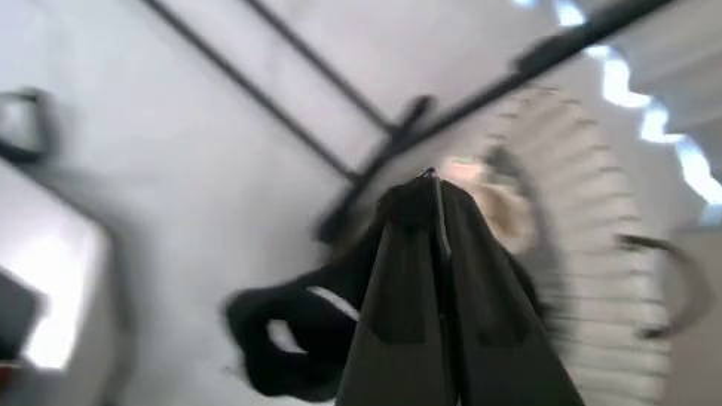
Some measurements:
Tell me which of pixel [28, 134] and pixel [687, 313] sits nearer to the lens.
pixel [28, 134]
Give the depth of pixel [691, 168] relative to the camera.
roughly 1326 mm
Is pixel [152, 307] nearer to the point the photo was taken from than pixel [268, 101]?
yes
What depth does the camera see pixel [143, 155] at?
roughly 825 mm
Pixel [153, 344]: less than 980 mm from camera?
yes
